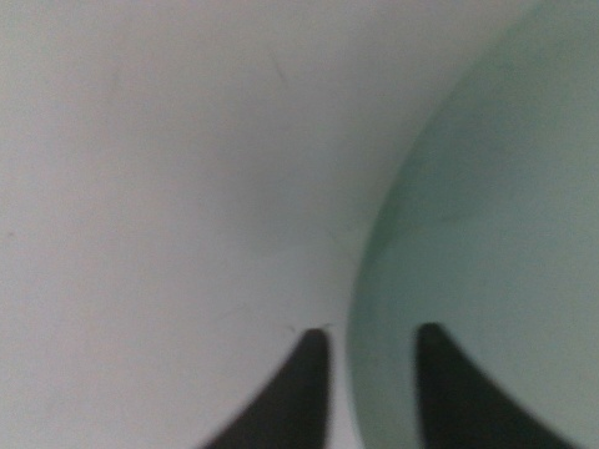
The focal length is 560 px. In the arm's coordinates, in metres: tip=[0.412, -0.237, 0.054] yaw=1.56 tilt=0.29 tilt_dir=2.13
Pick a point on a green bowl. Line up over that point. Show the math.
Green bowl: at (582, 213)
Where the gripper would land: (345, 307)
Gap right in the picture ≈ 0.070 m
Gap up in the picture ≈ 0.019 m
Picture right, in the arm's axes = (cos(yaw), sin(yaw)) = (cos(1.56), sin(1.56)) = (0.011, 1.000)
Picture up, in the arm's axes = (-sin(yaw), cos(yaw)) = (-1.000, 0.011)
Move = gap right × picture right + gap up × picture up = 0.070 × (0.011, 1.000) + 0.019 × (-1.000, 0.011) = (-0.018, 0.070) m
New position = tip + move = (0.412, -0.237) + (-0.018, 0.070) = (0.394, -0.167) m
Distance to move = √((-0.018)² + 0.070²) = 0.072 m
Lined up to begin with (within 0.02 m)? 0.072 ≥ 0.02, so no
